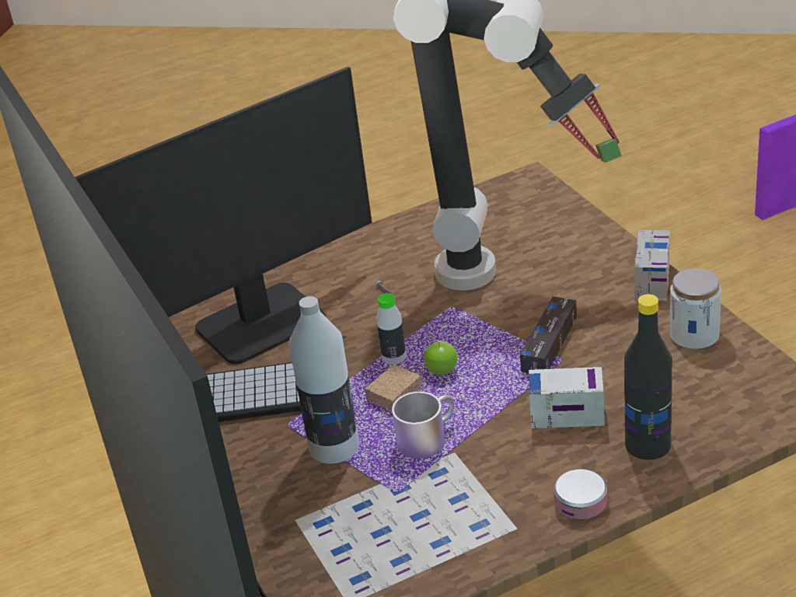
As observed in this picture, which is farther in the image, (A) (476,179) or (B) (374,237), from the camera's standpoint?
(A) (476,179)

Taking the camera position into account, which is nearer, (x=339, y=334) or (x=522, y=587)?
(x=339, y=334)

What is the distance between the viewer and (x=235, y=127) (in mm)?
2458

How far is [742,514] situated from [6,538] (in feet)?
6.155

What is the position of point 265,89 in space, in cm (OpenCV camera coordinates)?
(-52.8, -83.5, 550.0)

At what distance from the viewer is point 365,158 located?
4.970 metres

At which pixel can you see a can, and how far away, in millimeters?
(580, 494), 2185 millimeters

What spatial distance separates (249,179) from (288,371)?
359mm

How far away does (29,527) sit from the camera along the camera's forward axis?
3612 mm

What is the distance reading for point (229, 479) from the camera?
1730 mm

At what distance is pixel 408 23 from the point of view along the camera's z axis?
7.886 feet

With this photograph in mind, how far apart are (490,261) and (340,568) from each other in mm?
804

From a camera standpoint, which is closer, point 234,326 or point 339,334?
point 339,334

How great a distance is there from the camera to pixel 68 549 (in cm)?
353.2

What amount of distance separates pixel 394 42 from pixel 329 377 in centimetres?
367.1

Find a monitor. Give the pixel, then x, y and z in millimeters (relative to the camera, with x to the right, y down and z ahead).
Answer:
(240,208), at (-290, -166, 2544)

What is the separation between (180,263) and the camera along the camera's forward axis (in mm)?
2521

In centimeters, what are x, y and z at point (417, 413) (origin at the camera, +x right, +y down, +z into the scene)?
(3.4, 20.0, 238.6)

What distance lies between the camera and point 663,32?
5530mm
